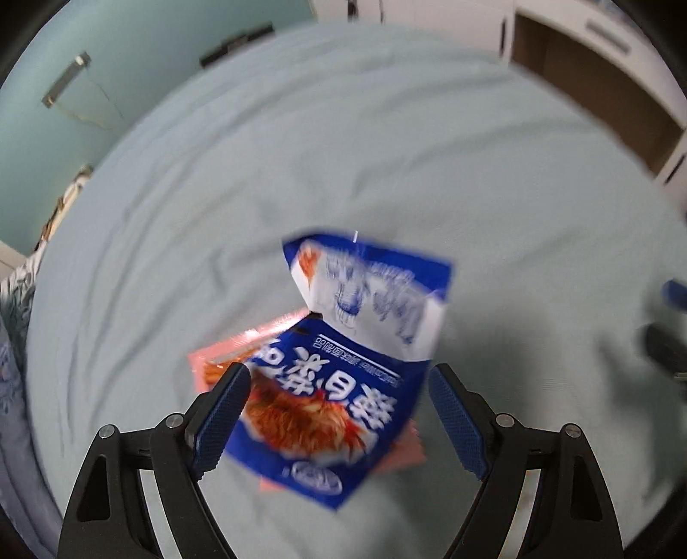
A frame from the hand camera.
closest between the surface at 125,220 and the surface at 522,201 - the surface at 522,201
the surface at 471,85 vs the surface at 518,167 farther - the surface at 471,85
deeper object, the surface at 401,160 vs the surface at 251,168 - the surface at 251,168
